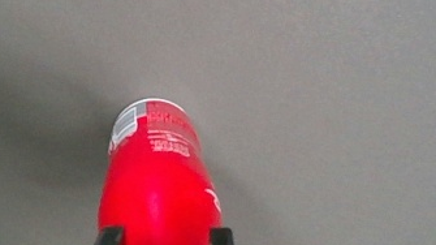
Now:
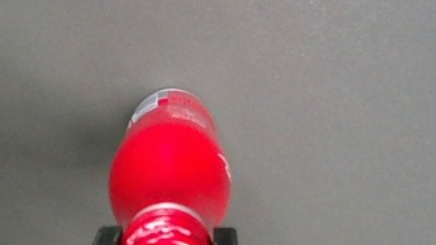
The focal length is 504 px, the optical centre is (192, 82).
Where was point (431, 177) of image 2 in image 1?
[424, 158]
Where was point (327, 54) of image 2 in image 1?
[307, 45]
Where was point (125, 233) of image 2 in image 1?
moved
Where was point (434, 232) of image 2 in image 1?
[430, 210]
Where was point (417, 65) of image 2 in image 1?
[403, 47]
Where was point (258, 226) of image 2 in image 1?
[251, 222]
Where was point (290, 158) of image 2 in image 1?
[278, 153]
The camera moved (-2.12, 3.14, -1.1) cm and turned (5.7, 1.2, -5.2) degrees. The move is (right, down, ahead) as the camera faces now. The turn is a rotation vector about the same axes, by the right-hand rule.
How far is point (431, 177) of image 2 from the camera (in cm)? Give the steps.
In image 1: (424, 158)
Lens distortion: small
Corrected for the turn = (424, 158) rotated by (-5.7, -1.2, 5.2) degrees = (406, 230)
Disparity in y = 230 - 177 = 53 px
Pixels from centre = 230 - 82 = 148 px
Depth = (focal length × move down - pixels from centre × move ahead) / disparity = (504 × 3.14 - 148 × (-1.1)) / 53 = (1582.56 - (-162.8)) / 53 = 1745.36 / 53 = 32.9 cm
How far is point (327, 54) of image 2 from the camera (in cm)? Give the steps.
In image 1: (307, 45)
Lens distortion: small
Corrected for the turn = (307, 45) rotated by (-5.7, -1.2, 5.2) degrees = (296, 105)
Disparity in y = 105 - 54 = 51 px
Pixels from centre = 105 - 82 = 23 px
Depth = (focal length × move down - pixels from centre × move ahead) / disparity = (504 × 3.14 - 23 × (-1.1)) / 51 = (1582.56 - (-25.3)) / 51 = 1607.86 / 51 = 31.5 cm
